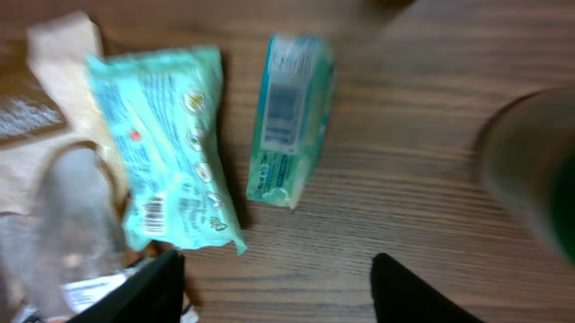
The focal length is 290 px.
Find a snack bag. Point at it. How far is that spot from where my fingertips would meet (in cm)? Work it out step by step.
Where the fingertips would meet: at (284, 267), depth ≈ 9.5 cm
Snack bag: at (156, 89), depth ≈ 15.1 cm
Forward = object depth - fingertip depth = 15.1 - 9.5 = 5.6 cm
Right of the fingertips ≈ -6.6 cm
Down from the fingertips ≈ -7.2 cm
Distance = √(forward² + right² + down²) = √(5.6² + (-6.6)² + (-7.2)²) = 11.3 cm
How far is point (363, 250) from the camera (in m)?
0.19
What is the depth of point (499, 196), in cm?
14.8
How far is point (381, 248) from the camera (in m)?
0.18
